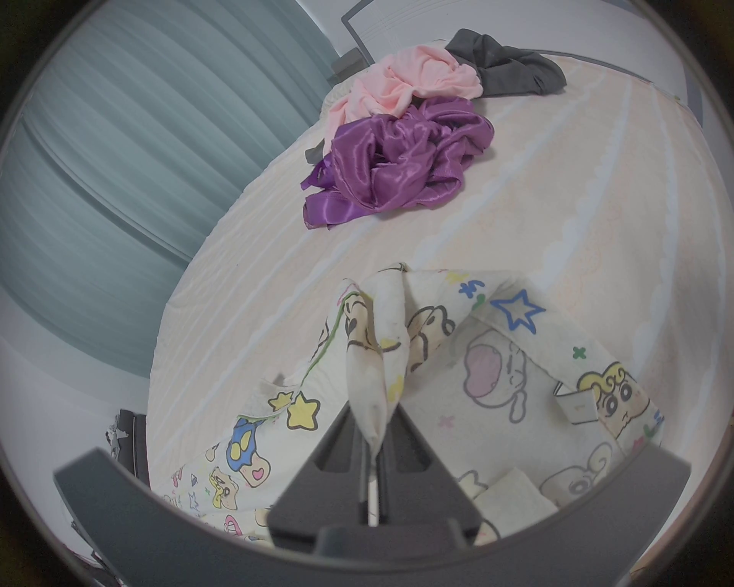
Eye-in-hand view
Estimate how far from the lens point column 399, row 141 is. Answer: about 14.5 cm
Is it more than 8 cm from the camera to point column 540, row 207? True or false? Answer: true
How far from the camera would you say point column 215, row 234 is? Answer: about 73.2 cm
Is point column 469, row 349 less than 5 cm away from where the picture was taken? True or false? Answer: false
